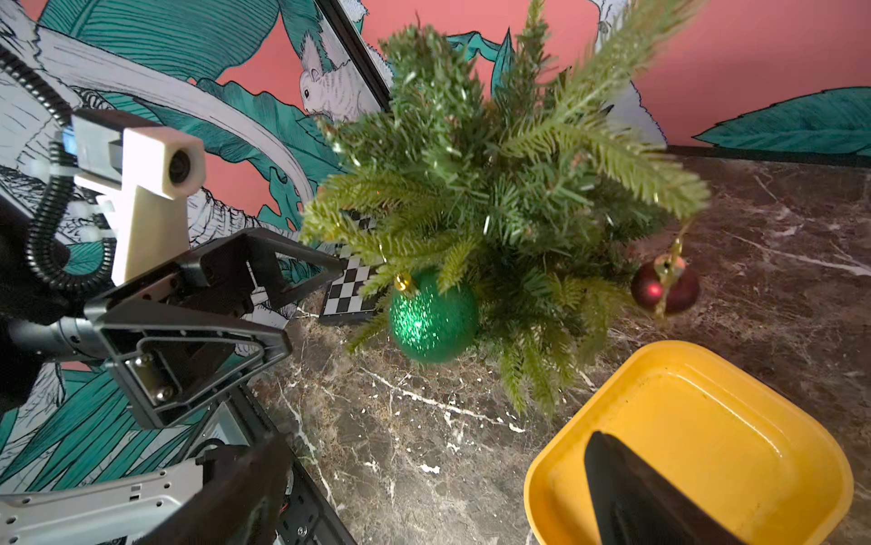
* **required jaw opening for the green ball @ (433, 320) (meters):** 0.053
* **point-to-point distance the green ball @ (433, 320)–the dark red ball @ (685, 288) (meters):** 0.120
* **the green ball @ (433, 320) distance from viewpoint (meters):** 0.171
